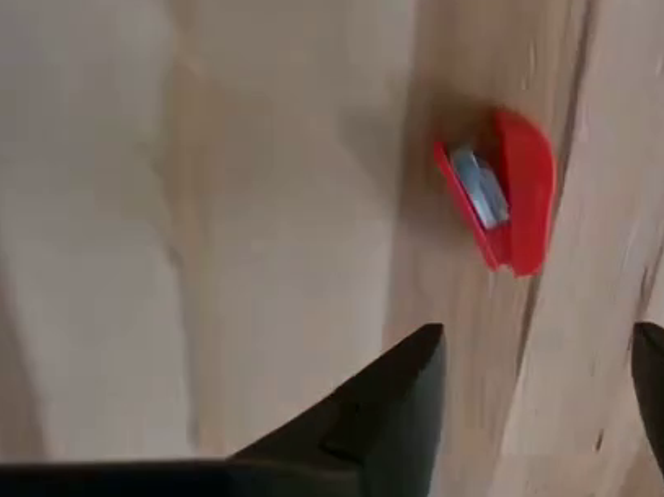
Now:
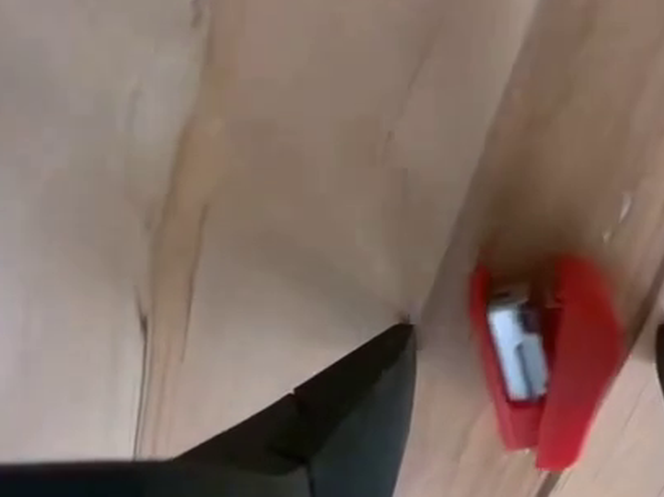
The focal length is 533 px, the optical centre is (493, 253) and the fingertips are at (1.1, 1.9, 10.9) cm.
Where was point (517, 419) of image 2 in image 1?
[494, 243]
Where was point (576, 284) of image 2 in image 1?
[511, 126]
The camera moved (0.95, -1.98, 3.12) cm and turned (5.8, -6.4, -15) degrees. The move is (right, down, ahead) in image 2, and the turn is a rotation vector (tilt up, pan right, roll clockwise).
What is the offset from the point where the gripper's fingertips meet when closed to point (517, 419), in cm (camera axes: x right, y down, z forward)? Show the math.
Match in image 1: (494, 243)
Lens distortion: small
Corrected for the turn = (494, 243) rotated by (-5.8, 6.4, 15) degrees = (549, 305)
Disparity in y = 305 − 419 = -114 px
Pixels from centre = 305 − 253 = 52 px
Depth = (focal length × move down − pixels from centre × move ahead) / disparity = (533 × (-1.98) − 52 × 3.12) / (-114) = (-1055.34 − 162.24) / (-114) = -1217.58 / (-114) = 10.7 cm
Right of the camera = (x − centre x) × depth / focal length = (517 − 493) × 10.7 / 533 = 0.5 cm
Down from the camera = (y − centre y) × depth / focal length = (419 − 253) × 10.7 / 533 = 3.3 cm
Offset = (right, down, depth) − fingertips = (0.5, 3.3, 10.7) − (1.1, 1.9, 10.9) = (-0.6, 1.4, -0.2) cm
Would the fingertips close on that exact spot? maybe
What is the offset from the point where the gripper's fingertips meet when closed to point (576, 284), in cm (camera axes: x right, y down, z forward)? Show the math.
Match in image 1: (511, 126)
Lens distortion: small
Corrected for the turn = (511, 126) rotated by (-5.8, 6.4, 15) degrees = (595, 197)
Disparity in y = 197 − 284 = -87 px
Pixels from centre = 197 − 253 = -56 px
Depth = (focal length × move down − pixels from centre × move ahead) / disparity = (533 × (-1.98) − (-56) × 3.12) / (-87) = (-1055.34 − (-174.72)) / (-87) = -880.62 / (-87) = 10.1 cm
Right of the camera = (x − centre x) × depth / focal length = (576 − 493) × 10.1 / 533 = 1.6 cm
Down from the camera = (y − centre y) × depth / focal length = (284 − 253) × 10.1 / 533 = 0.6 cm
Offset = (right, down, depth) − fingertips = (1.6, 0.6, 10.1) − (1.1, 1.9, 10.9) = (0.5, -1.3, -0.8) cm
Would the fingertips close on that exact spot? maybe
